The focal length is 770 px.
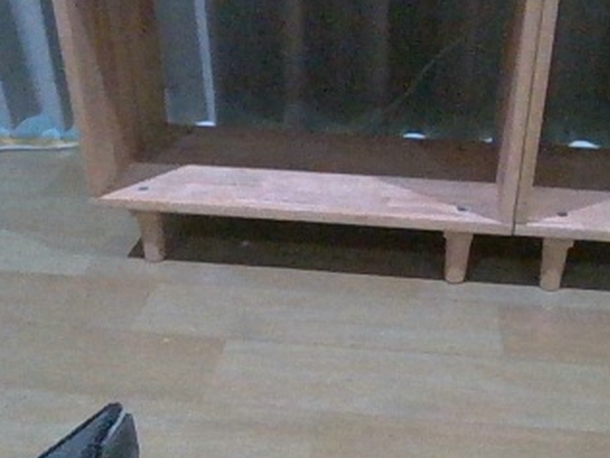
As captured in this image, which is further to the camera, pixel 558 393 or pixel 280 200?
pixel 280 200

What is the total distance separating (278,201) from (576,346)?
0.462 meters

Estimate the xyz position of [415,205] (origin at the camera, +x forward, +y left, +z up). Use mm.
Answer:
(1122, -163, 33)

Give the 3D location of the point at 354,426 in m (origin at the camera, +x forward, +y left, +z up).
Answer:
(0.849, -0.056, -0.220)

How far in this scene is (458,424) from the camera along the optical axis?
846 mm

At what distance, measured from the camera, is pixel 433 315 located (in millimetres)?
1029

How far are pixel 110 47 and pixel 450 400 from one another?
2.245 feet

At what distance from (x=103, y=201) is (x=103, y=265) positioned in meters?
0.093

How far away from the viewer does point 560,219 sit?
1072 millimetres

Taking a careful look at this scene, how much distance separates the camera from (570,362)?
93.8 centimetres

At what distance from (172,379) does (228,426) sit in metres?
0.109

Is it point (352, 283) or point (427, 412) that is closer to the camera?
point (427, 412)

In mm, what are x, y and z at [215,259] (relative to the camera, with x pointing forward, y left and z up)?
(1166, 132, -47)

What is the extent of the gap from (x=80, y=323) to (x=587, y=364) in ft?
2.145

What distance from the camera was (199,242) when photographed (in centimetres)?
121.3

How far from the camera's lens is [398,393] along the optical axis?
0.896 m

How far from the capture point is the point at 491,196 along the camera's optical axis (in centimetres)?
114.6

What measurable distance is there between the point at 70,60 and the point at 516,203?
626 millimetres

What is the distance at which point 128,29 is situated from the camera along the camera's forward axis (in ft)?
3.851

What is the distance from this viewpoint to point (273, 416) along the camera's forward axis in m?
0.865
